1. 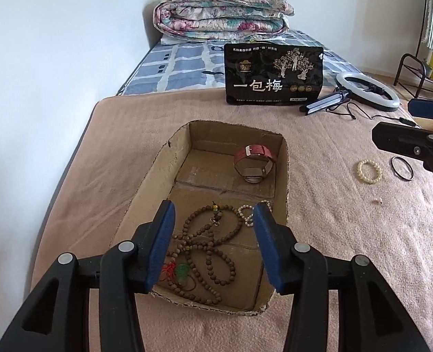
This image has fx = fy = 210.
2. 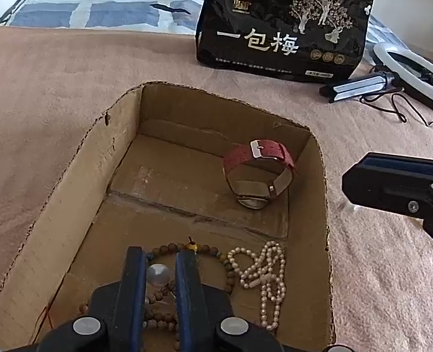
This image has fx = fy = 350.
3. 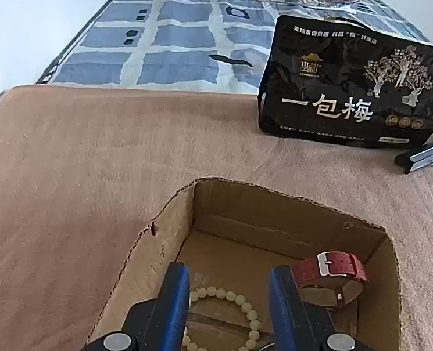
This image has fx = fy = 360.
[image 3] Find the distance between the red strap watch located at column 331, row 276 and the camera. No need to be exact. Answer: 22 centimeters.
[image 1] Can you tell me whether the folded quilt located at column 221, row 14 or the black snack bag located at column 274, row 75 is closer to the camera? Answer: The black snack bag is nearer.
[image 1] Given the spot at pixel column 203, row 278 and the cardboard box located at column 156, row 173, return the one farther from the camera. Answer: The cardboard box located at column 156, row 173 is further.
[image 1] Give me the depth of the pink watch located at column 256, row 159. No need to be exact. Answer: Close to 29 centimeters.
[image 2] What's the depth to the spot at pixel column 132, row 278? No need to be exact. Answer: Roughly 10 centimeters.
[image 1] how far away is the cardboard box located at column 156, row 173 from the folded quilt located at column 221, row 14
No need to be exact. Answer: They're about 98 centimeters apart.
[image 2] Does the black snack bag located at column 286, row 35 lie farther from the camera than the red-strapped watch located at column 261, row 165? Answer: Yes
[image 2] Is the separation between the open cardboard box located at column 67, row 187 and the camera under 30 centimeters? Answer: Yes
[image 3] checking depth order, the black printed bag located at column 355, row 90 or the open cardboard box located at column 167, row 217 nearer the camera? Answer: Closer: the open cardboard box
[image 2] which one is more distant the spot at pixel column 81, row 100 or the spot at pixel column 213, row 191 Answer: That would be the spot at pixel column 81, row 100.
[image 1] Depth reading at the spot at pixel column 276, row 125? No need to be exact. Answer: 43 centimeters.
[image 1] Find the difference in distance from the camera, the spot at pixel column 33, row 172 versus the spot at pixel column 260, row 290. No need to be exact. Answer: Something like 5 centimeters.
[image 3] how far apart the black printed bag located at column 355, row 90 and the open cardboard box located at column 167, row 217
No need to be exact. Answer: 27 centimeters or so.
